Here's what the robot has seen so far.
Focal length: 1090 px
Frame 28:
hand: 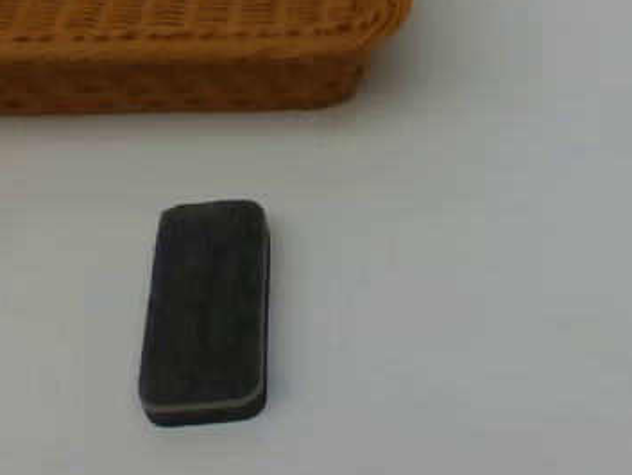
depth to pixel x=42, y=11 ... 63 cm.
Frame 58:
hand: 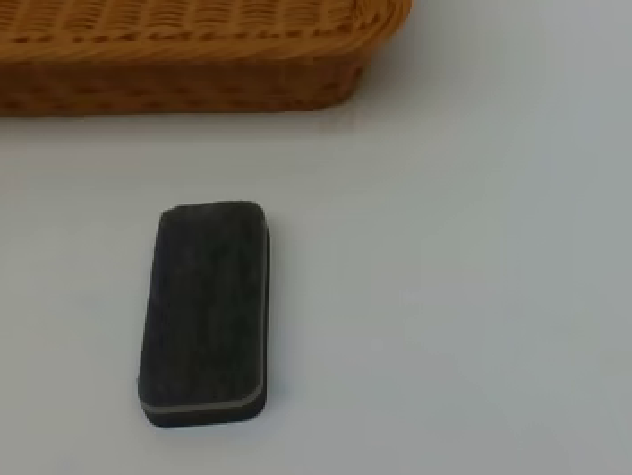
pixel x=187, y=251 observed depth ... 48 cm.
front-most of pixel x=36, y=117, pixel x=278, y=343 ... Pixel x=278, y=343.
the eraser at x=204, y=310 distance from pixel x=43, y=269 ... 9 cm.
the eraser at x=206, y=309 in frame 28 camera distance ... 46 cm.
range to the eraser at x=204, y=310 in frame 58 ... 45 cm.
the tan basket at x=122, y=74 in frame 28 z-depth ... 52 cm.
